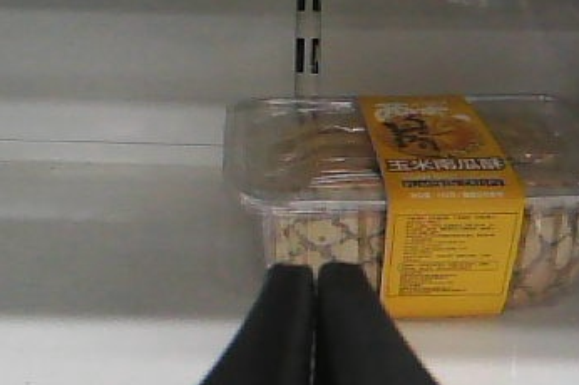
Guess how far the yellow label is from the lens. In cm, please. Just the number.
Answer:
43.3
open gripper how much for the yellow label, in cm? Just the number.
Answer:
7.4
